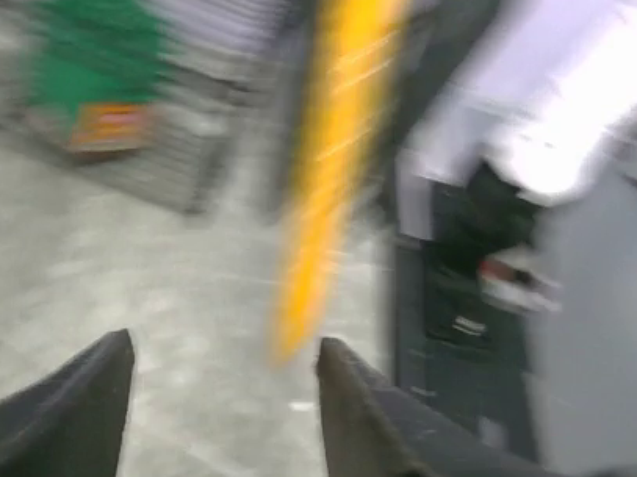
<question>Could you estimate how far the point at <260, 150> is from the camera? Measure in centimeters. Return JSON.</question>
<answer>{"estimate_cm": 65.8}</answer>
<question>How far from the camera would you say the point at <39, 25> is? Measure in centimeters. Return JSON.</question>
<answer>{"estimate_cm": 48.9}</answer>
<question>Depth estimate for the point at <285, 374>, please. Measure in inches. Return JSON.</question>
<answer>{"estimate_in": 20.3}</answer>
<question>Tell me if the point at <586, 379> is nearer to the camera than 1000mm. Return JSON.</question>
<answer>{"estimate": true}</answer>
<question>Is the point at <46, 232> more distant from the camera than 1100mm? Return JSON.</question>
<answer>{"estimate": false}</answer>
